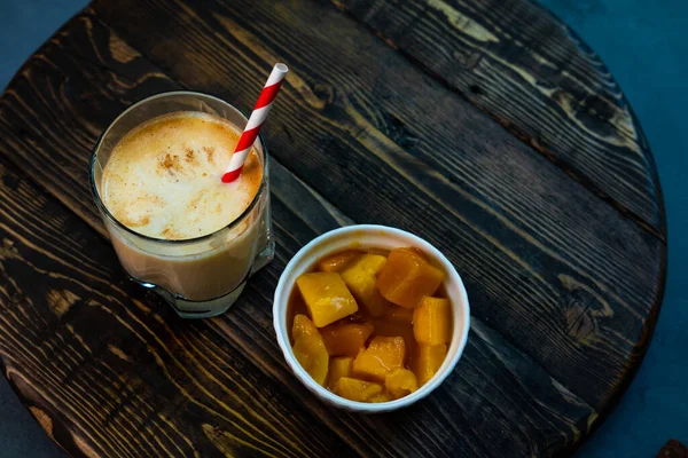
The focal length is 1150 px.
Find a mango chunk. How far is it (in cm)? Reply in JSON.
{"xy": [310, 348], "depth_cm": 54.9}
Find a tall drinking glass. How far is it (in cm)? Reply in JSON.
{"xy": [200, 257], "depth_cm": 53.1}
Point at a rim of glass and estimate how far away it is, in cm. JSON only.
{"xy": [164, 239], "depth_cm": 51.2}
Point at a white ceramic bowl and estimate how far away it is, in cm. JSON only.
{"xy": [365, 243], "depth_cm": 57.9}
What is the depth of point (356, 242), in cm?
57.7
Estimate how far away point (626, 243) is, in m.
0.611
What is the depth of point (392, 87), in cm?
64.1
